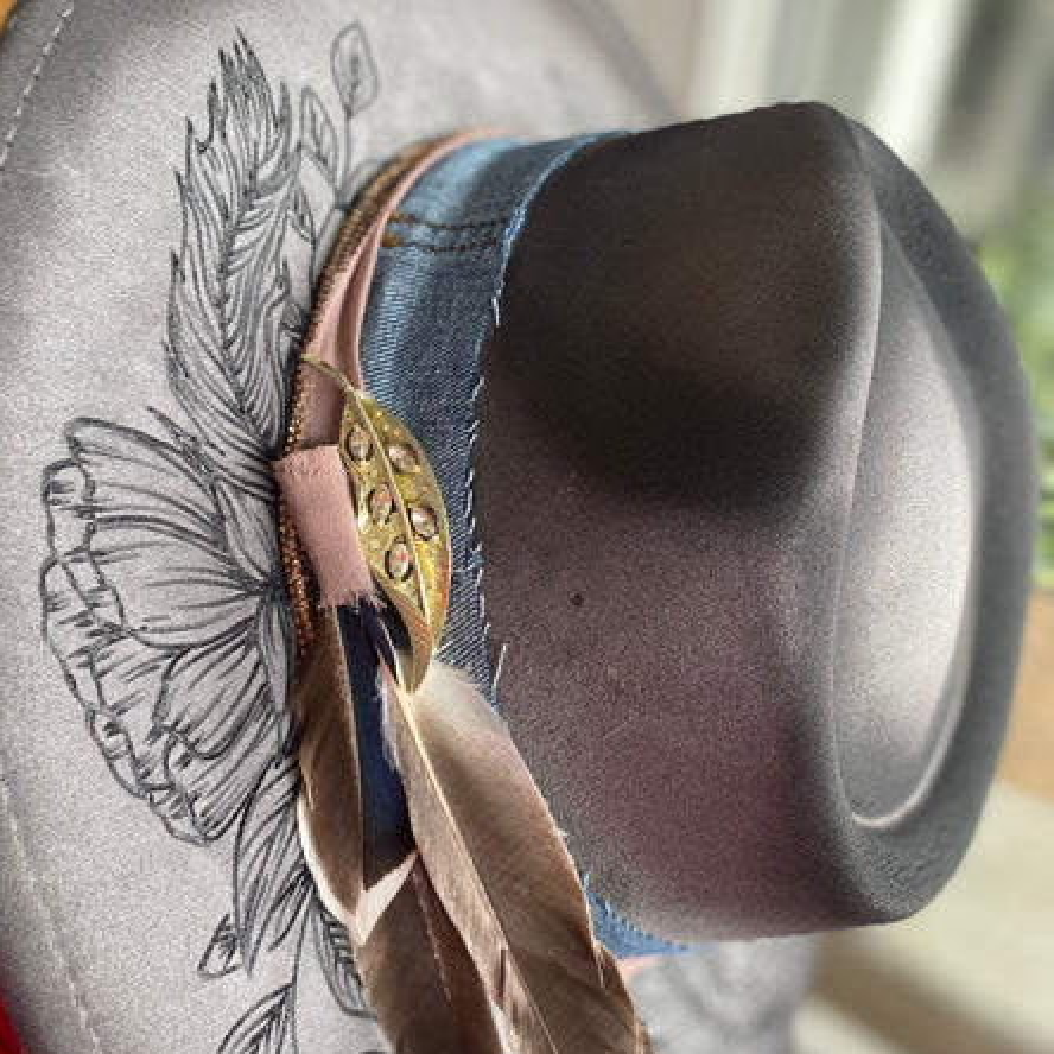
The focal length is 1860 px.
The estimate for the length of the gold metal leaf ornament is 7 centimeters.
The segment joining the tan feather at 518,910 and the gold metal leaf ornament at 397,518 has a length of 9 centimeters.
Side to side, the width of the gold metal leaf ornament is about 2 centimeters.
